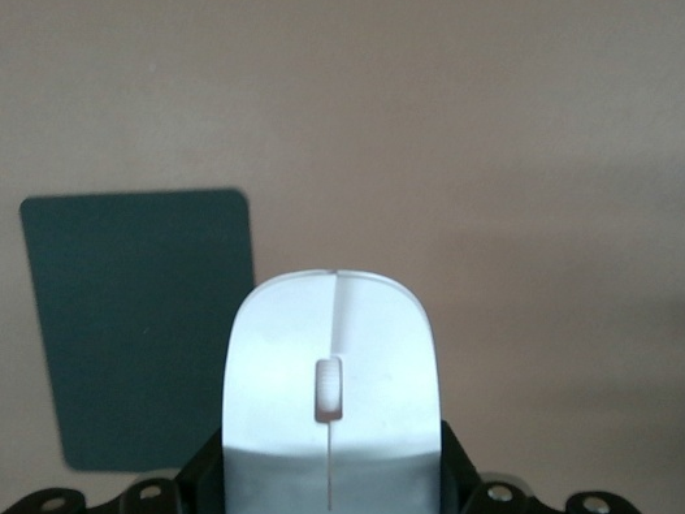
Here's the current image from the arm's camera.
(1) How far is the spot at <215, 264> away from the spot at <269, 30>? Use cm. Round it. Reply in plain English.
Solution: Around 15 cm.
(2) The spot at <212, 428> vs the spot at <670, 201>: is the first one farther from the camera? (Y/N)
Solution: Y
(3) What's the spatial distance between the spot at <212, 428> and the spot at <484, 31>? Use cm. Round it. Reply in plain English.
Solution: Approximately 32 cm.
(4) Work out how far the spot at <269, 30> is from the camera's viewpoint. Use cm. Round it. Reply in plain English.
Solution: Its depth is about 31 cm.
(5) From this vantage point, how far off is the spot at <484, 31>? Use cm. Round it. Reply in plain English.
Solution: I'd say 29 cm.
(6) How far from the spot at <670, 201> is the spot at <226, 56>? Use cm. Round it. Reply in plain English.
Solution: I'd say 29 cm.
